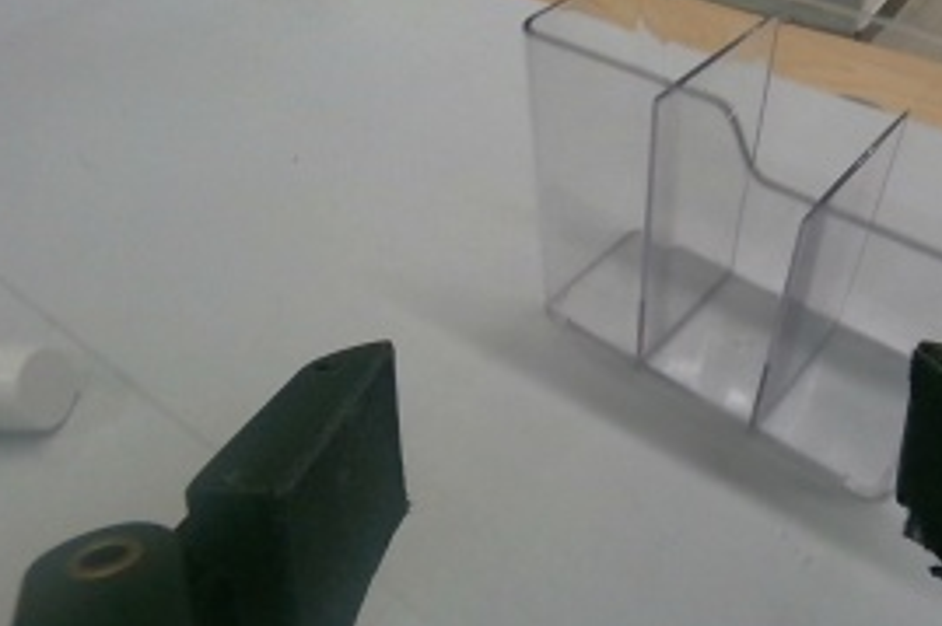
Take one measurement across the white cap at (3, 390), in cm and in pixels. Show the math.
Physical size: about 2.4 cm
Edge pixels: (3, 347), (3, 428)
Size in the image = 428 - 347 = 81 px
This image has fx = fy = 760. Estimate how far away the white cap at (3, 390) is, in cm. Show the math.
Distance from the camera = focal length * physical size / size in the image = 760 * 2.4 / 81 = 22.5 cm
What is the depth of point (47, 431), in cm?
23.3
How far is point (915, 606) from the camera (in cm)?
19.4
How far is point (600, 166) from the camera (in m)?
0.20
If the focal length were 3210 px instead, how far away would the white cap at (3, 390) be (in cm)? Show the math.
Distance from the camera = focal length * physical size / size in the image = 3210 * 2.4 / 81 = 95.1 cm
